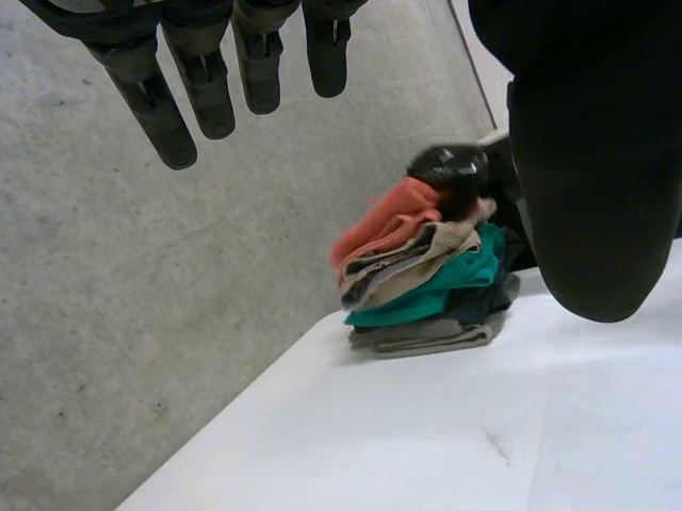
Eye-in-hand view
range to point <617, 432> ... 33.5cm
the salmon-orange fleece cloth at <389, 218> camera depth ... 54.7cm
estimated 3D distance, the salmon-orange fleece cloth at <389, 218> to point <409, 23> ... 168.5cm
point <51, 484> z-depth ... 52.9cm
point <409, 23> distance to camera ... 187.3cm
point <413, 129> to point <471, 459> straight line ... 145.5cm
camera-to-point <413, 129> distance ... 164.3cm
